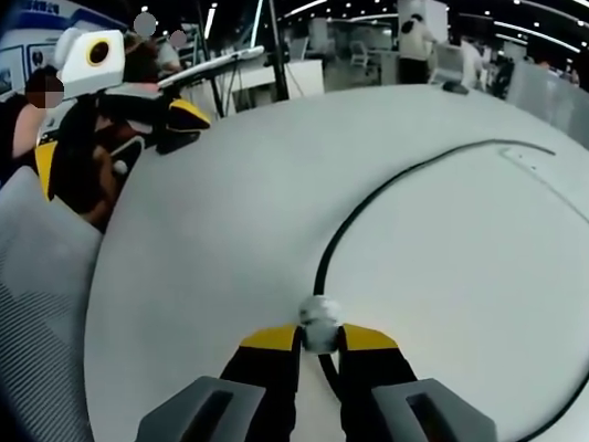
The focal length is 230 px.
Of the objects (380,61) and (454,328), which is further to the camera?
(380,61)

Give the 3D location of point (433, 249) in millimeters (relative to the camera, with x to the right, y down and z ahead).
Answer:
(107, 23, 159)

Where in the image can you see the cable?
(378, 190)

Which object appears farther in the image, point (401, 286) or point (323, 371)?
point (401, 286)

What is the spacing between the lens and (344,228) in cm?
18.6

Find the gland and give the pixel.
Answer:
[322, 317]

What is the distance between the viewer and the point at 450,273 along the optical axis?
14.0 cm

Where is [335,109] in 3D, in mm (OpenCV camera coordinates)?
(81, -225, 435)

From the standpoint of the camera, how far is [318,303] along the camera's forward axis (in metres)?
0.115

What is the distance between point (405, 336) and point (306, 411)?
0.234ft

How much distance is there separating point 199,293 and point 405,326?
14.4 cm

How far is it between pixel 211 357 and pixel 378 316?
0.353ft

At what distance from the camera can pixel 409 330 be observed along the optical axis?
0.118 m

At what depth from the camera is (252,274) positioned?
170mm

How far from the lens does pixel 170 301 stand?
0.521ft

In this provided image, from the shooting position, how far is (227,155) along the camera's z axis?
336 mm

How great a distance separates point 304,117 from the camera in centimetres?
41.5

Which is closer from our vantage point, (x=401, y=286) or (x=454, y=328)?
(x=454, y=328)

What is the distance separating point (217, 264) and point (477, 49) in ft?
11.307
